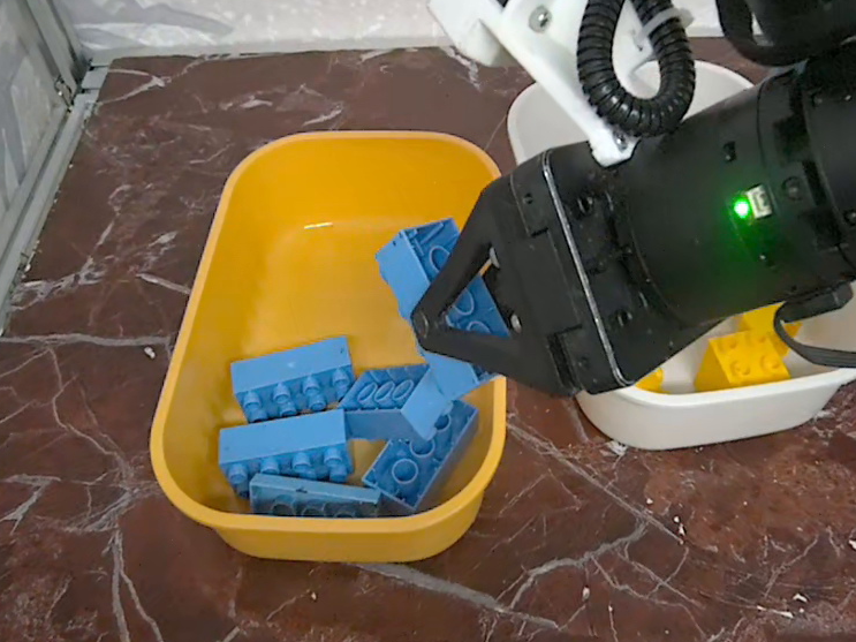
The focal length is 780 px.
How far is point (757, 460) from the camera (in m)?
0.414
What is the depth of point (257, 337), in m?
0.464
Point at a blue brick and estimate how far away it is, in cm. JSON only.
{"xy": [296, 380], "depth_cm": 41.3}
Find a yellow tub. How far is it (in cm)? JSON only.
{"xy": [319, 194], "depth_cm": 50.7}
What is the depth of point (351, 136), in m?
0.481
